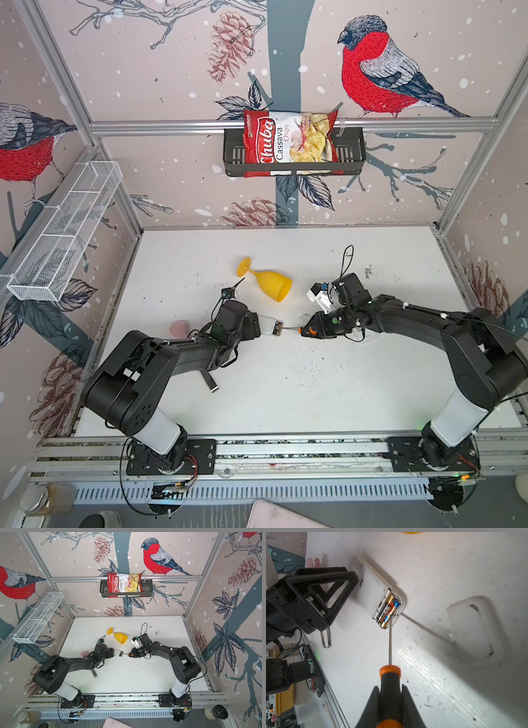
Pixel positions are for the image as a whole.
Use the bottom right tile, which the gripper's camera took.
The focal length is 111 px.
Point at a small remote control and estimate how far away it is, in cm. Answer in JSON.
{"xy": [368, 581], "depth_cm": 16.5}
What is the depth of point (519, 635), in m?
0.082
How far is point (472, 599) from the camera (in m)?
0.095
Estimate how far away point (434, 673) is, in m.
0.125
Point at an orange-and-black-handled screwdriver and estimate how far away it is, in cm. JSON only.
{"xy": [389, 670], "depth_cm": 8.9}
